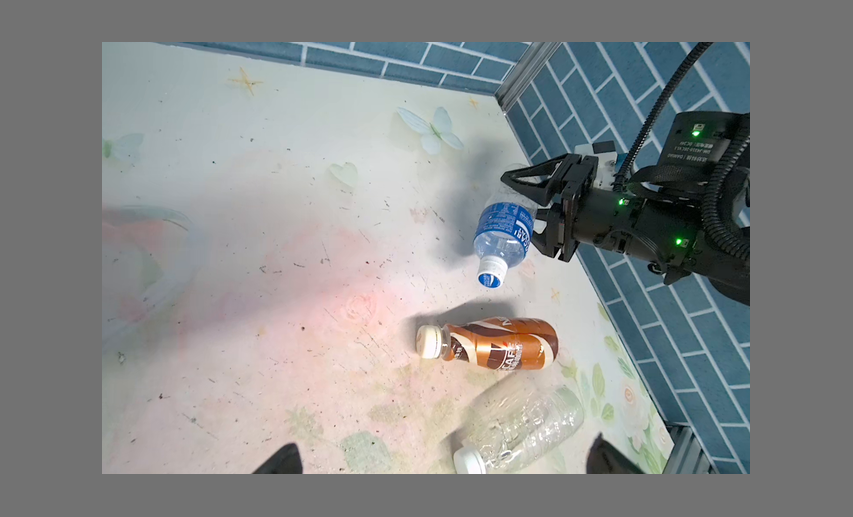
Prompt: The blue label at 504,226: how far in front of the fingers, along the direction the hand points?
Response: 10.0 in

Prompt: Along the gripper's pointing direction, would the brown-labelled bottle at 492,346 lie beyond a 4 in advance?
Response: yes

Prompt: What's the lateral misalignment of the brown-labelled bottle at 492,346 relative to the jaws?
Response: 2.2 in to the right

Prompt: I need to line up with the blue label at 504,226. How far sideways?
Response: 2.8 in to the right

